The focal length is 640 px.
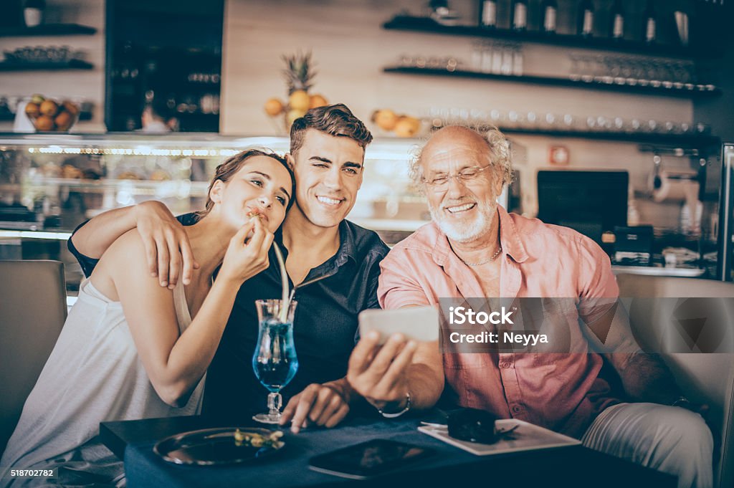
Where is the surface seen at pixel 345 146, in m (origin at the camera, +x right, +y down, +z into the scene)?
(-0.07, -0.32, 2.13)

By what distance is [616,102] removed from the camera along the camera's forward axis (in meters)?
5.43

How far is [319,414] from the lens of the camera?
1.32 m

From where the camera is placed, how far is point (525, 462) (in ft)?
3.65

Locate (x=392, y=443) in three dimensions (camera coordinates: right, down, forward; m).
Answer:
(0.05, 0.36, 1.17)

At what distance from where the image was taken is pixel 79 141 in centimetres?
303

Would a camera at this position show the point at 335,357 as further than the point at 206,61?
No

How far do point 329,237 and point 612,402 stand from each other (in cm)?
101

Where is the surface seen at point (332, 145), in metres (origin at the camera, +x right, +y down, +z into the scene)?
(-0.11, -0.32, 2.12)

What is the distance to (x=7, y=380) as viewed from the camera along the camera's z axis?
74.1 inches

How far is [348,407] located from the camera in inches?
53.9

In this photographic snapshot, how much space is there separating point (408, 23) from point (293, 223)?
3.16m

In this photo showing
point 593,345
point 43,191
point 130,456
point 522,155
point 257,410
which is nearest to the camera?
point 130,456

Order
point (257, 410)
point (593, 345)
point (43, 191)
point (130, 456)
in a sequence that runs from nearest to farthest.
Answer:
point (130, 456) < point (257, 410) < point (593, 345) < point (43, 191)

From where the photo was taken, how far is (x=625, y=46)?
5.22m

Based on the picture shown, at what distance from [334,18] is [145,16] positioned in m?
1.41

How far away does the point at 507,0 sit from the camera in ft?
17.0

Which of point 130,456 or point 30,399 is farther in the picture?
point 30,399

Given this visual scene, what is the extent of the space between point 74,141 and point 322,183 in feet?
5.16

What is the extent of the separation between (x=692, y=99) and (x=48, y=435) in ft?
18.5

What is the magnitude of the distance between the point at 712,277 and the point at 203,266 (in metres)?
2.61

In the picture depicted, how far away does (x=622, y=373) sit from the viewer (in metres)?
1.93

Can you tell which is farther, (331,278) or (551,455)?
(331,278)
